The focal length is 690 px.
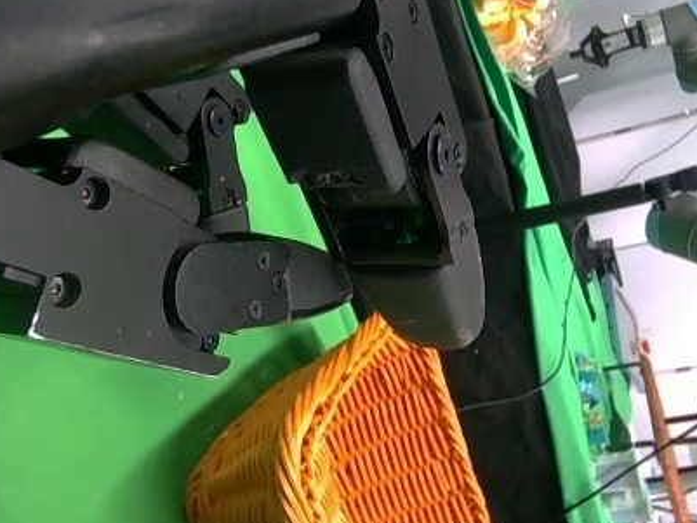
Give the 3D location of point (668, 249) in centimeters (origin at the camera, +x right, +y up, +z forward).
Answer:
(72.3, 2.7, 150.3)

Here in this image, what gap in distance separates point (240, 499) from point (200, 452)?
5.0 cm

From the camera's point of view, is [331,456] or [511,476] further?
[511,476]

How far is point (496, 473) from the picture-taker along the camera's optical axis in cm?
95.8

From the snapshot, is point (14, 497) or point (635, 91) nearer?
point (14, 497)

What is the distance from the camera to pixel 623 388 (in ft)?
4.928

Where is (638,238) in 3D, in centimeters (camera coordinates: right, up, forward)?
(85.1, 6.6, 195.2)

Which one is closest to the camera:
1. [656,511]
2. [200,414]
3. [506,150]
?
[200,414]

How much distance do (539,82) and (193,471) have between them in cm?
105.1

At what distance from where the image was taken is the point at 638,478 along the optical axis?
979 millimetres

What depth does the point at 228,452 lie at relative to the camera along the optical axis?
1.105 ft

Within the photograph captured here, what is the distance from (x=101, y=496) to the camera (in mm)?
293

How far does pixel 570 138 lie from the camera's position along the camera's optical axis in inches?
53.05

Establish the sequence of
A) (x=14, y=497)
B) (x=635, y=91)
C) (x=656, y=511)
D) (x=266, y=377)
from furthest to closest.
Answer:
(x=635, y=91)
(x=656, y=511)
(x=266, y=377)
(x=14, y=497)

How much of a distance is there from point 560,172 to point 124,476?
3.417 feet

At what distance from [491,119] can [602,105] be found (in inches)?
44.79

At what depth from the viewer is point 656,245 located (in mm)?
1524

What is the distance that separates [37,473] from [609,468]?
87.6 cm

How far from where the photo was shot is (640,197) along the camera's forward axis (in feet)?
2.584

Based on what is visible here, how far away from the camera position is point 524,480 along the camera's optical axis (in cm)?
95.2

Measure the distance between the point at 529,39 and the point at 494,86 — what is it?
3.20 inches

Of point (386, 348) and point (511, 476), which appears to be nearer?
point (386, 348)

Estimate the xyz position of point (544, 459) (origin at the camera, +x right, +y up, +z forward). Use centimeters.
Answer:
(26.8, -26.8, 93.5)
